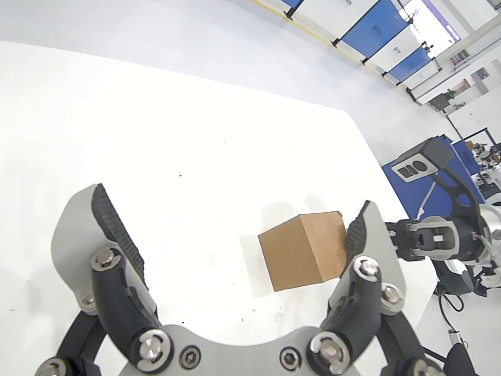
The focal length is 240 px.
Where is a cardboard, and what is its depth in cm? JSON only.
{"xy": [305, 251], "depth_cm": 27.8}
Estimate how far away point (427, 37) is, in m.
4.446
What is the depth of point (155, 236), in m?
0.253
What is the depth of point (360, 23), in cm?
381.8
